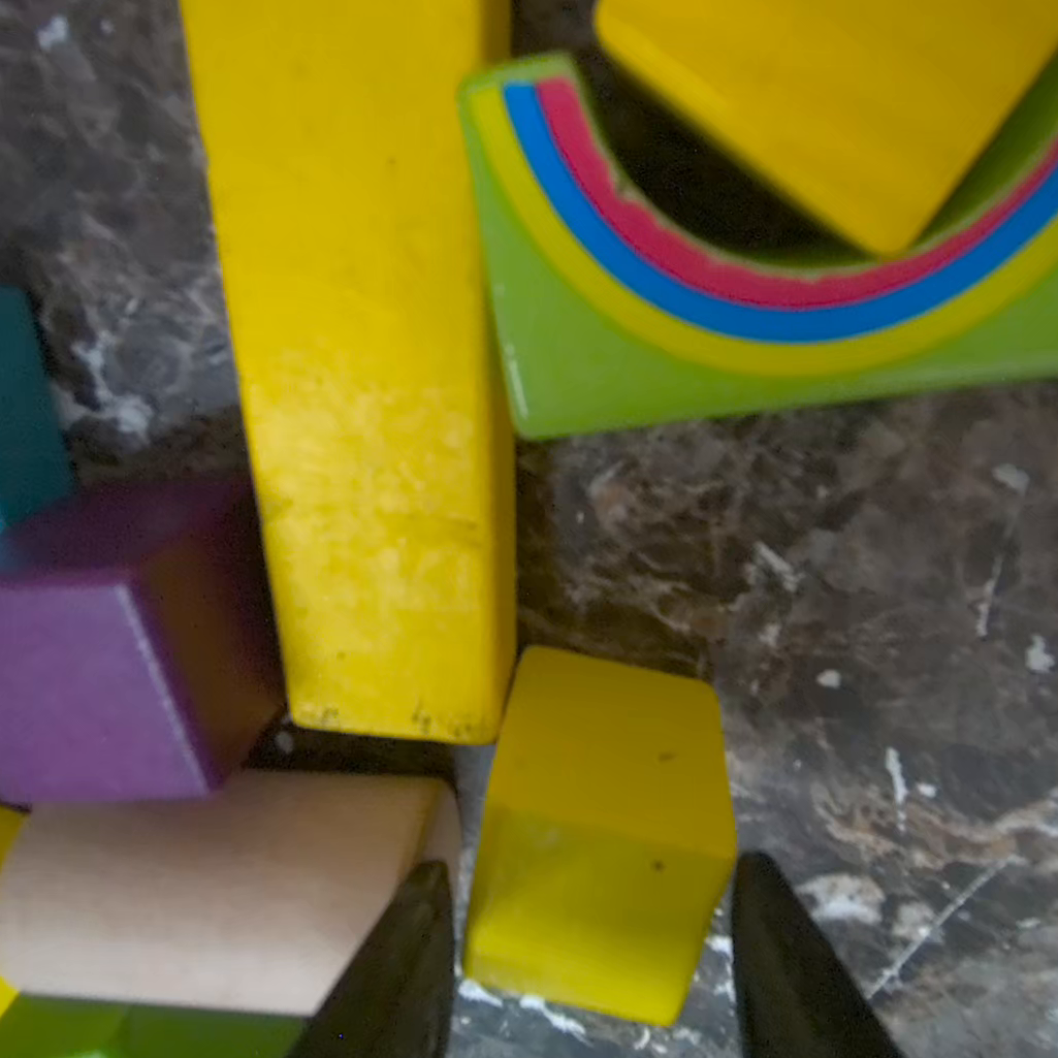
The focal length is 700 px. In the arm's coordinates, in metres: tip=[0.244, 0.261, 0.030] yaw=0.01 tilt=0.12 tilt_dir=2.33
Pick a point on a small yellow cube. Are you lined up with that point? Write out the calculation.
Small yellow cube: at (601, 743)
Going straight down, the gripper lands at: (594, 894)
Offset right in the picture ≈ 0.000 m
Offset up in the picture ≈ 0.021 m
Picture right, in the arm's axes = (cos(yaw), sin(yaw)) = (cos(0.01), sin(0.01)) = (1.000, 0.010)
Picture up, in the arm's axes = (-sin(yaw), cos(yaw)) = (-0.010, 1.000)
Move = offset right * picture right + offset up * picture up = 0.000 * (1.000, 0.010) + 0.021 * (-0.010, 1.000) = (0.000, 0.021) m
New position = tip + move = (0.244, 0.261) + (0.000, 0.021) = (0.244, 0.282) m
Distance to move = sqrt(0.000^2 + 0.021^2) = 0.021 m
Lined up (within 0.02 m)? 0.021 >= 0.02, so no
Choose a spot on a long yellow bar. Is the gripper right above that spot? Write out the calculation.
Long yellow bar: at (366, 313)
Going straight down, the gripper lands at: (594, 894)
Offset right in the picture ≈ -0.026 m
Offset up in the picture ≈ 0.072 m
Picture right, in the arm's axes = (cos(yaw), sin(yaw)) = (cos(0.01), sin(0.01)) = (1.000, 0.010)
Picture up, in the arm's axes = (-sin(yaw), cos(yaw)) = (-0.010, 1.000)
Move = offset right * picture right + offset up * picture up = -0.026 * (1.000, 0.010) + 0.072 * (-0.010, 1.000) = (-0.027, 0.072) m
New position = tip + move = (0.244, 0.261) + (-0.027, 0.072) = (0.217, 0.333) m
Distance to move = sqrt((-0.027)^2 + 0.072^2) = 0.077 m
Lined up (within 0.02 m)? 0.077 >= 0.02, so no
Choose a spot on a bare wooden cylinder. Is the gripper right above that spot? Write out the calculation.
Bare wooden cylinder: at (214, 893)
Going straight down, the gripper lands at: (594, 894)
Offset right in the picture ≈ -0.052 m
Offset up in the picture ≈ 0.000 m
Picture right, in the arm's axes = (cos(yaw), sin(yaw)) = (cos(0.01), sin(0.01)) = (1.000, 0.010)
Picture up, in the arm's axes = (-sin(yaw), cos(yaw)) = (-0.010, 1.000)
Move = offset right * picture right + offset up * picture up = -0.052 * (1.000, 0.010) + 0.000 * (-0.010, 1.000) = (-0.052, -0.001) m
New position = tip + move = (0.244, 0.261) + (-0.052, -0.001) = (0.192, 0.260) m
Distance to move = sqrt((-0.052)^2 + (-0.001)^2) = 0.052 m
Lined up (within 0.02 m)? 0.052 >= 0.02, so no
